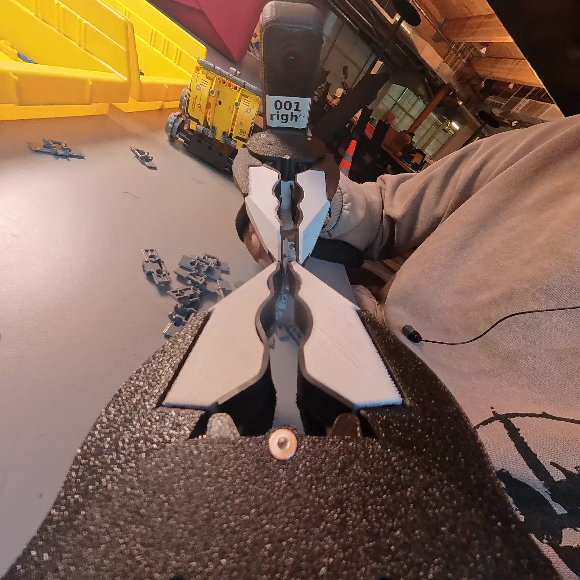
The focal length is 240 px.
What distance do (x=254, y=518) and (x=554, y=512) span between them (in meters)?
0.22

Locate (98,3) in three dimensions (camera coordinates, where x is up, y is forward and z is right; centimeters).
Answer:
(30.8, 26.2, -20.6)

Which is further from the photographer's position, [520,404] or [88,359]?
[520,404]

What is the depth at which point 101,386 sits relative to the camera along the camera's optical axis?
0.14 meters

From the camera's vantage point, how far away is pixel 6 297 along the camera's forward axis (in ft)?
0.46

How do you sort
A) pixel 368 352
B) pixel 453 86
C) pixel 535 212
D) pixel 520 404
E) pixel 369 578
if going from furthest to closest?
pixel 453 86 > pixel 535 212 > pixel 520 404 > pixel 368 352 > pixel 369 578

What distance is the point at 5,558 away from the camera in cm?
9.1

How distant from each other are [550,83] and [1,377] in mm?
5436

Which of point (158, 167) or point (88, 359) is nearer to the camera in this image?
point (88, 359)

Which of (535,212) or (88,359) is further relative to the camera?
(535,212)

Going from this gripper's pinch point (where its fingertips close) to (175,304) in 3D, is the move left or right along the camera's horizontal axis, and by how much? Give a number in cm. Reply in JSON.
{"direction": "left", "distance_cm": 8.9}

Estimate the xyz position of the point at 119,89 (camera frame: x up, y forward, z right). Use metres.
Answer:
(0.238, 0.290, -0.203)

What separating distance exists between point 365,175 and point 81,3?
3.53 metres

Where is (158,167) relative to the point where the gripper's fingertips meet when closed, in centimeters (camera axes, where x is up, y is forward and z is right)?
(13.9, 15.3, -16.5)

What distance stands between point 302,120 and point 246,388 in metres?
0.25

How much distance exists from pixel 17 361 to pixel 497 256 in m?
0.37

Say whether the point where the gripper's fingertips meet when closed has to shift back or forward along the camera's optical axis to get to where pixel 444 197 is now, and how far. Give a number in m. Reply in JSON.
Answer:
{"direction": "forward", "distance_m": 0.196}

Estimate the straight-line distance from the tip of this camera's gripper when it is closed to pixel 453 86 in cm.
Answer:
718.5

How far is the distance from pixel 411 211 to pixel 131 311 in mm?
390

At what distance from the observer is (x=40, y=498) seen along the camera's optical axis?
0.338 ft

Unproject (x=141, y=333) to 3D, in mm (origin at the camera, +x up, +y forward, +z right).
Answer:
(-30, 168, -102)

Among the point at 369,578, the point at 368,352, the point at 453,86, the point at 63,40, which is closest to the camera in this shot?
the point at 369,578

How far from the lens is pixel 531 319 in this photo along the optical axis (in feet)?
0.65

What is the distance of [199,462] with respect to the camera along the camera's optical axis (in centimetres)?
4.9

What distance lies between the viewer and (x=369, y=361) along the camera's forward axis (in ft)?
0.25

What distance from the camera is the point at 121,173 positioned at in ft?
0.86

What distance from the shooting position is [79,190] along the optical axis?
0.22 meters
